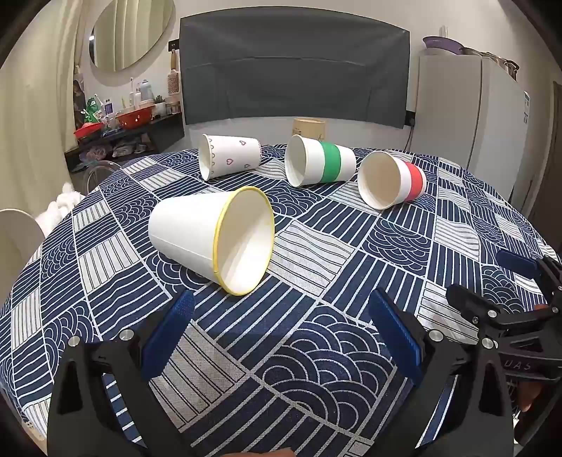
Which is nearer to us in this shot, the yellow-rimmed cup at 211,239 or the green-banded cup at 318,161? The yellow-rimmed cup
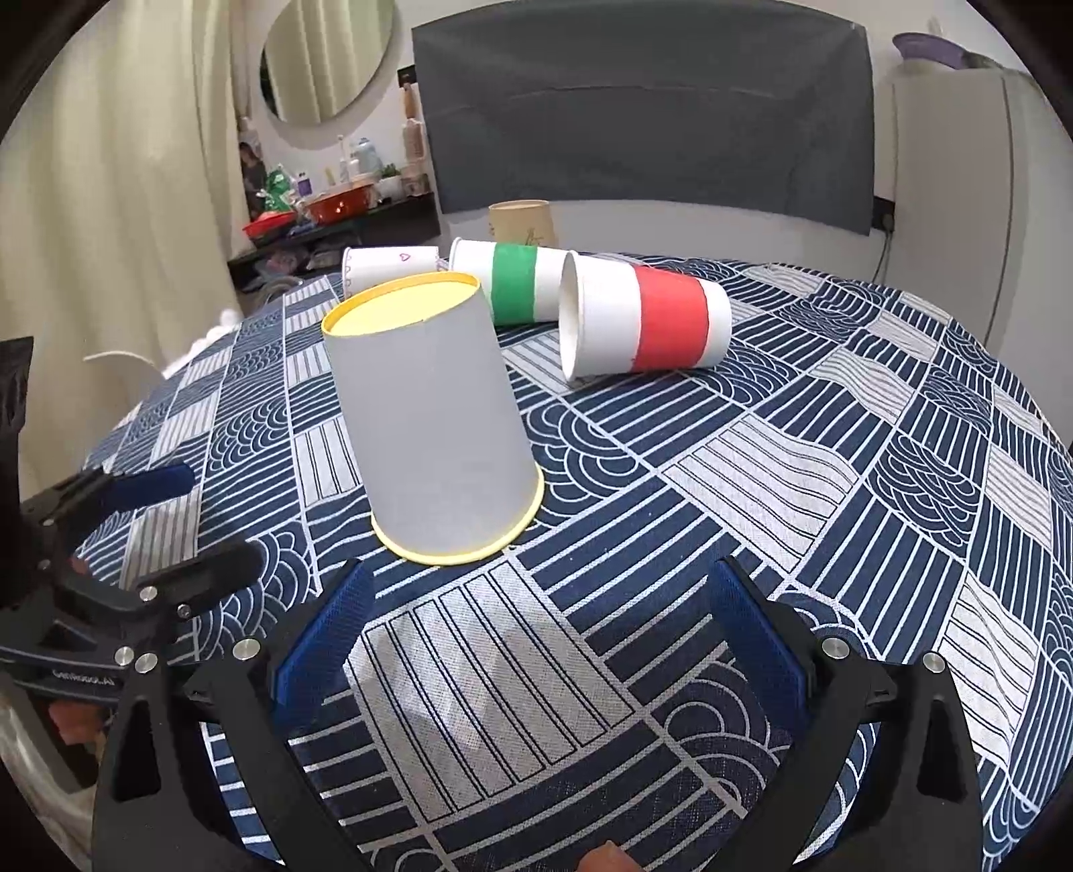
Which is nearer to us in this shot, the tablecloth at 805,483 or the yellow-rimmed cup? The yellow-rimmed cup
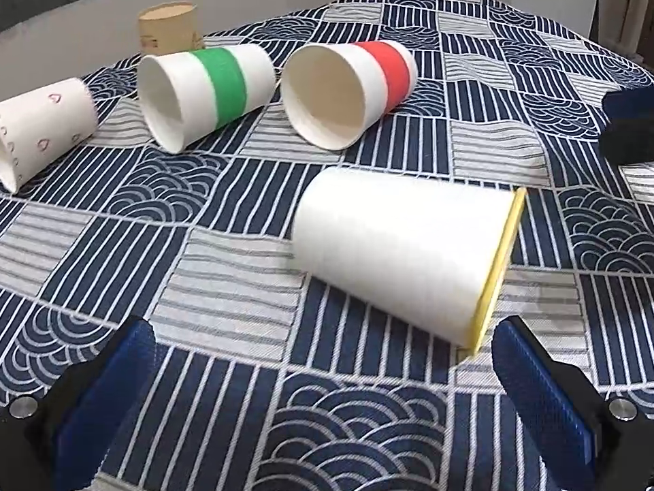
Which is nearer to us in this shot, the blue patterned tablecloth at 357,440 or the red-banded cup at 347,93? The blue patterned tablecloth
